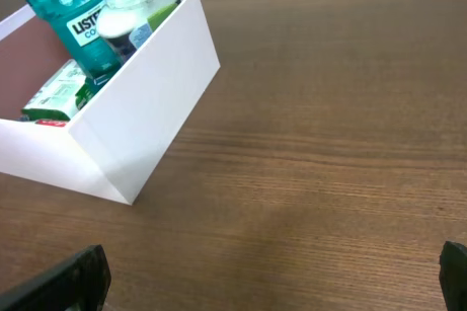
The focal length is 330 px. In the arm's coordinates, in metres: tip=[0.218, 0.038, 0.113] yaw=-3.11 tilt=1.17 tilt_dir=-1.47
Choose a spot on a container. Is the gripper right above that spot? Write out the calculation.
Container: pixel (94, 157)
Spot straight below the gripper: below the image
Error right in the image ~ -0.132 m
Error up in the image ~ 0.105 m
Image right, in the arm's axes = (cos(yaw), sin(yaw)) = (cos(-3.11), sin(-3.11)) = (-1.000, -0.032)
Image up, in the arm's axes = (-sin(yaw), cos(yaw)) = (0.032, -1.000)
Move = error right * image right + error up * image up = -0.132 * (-1.000, -0.032) + 0.105 * (0.032, -1.000) = (0.135, -0.101) m
Target = tip + move = (0.218, 0.038) + (0.135, -0.101) = (0.353, -0.063) m
Distance to move = sqrt(0.135**2 + (-0.101)**2) = 0.169 m
Lined up (within 0.02 m)? 0.169 >= 0.02, so no
